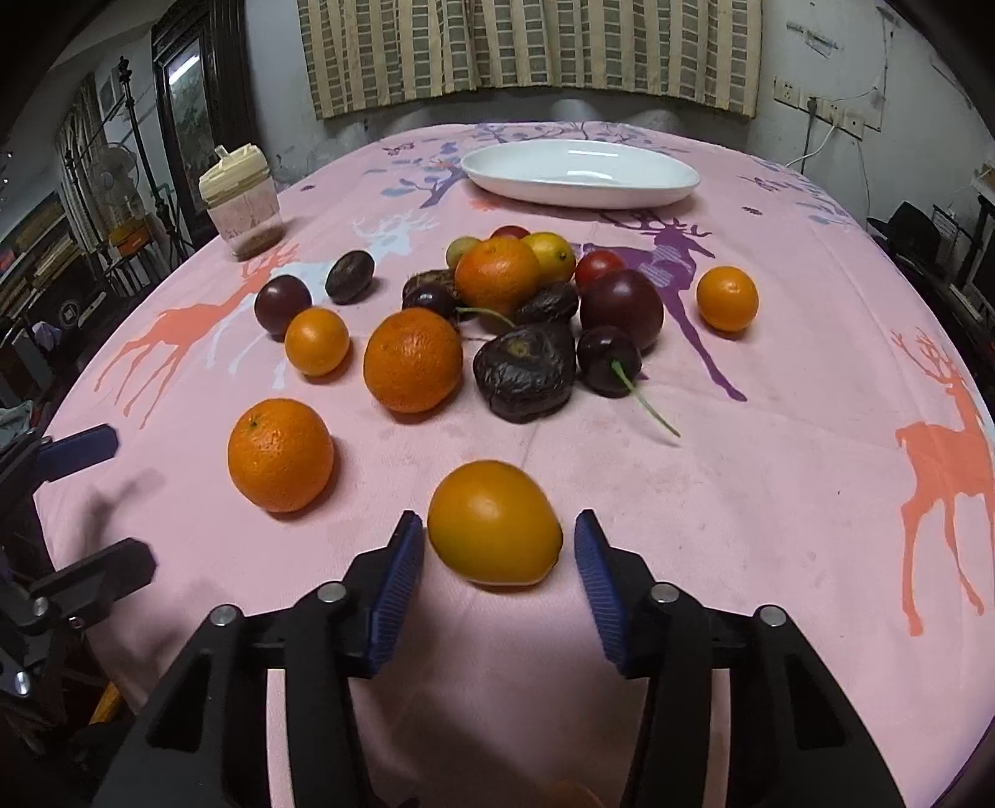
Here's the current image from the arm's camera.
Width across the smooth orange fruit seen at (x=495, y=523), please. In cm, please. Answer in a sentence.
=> The breadth of the smooth orange fruit seen at (x=495, y=523) is about 4 cm.
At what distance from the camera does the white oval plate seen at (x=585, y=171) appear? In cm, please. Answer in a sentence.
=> The estimated depth of the white oval plate seen at (x=585, y=171) from the camera is 37 cm.
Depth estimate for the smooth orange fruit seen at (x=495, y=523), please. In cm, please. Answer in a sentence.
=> The smooth orange fruit seen at (x=495, y=523) is at a depth of 10 cm.
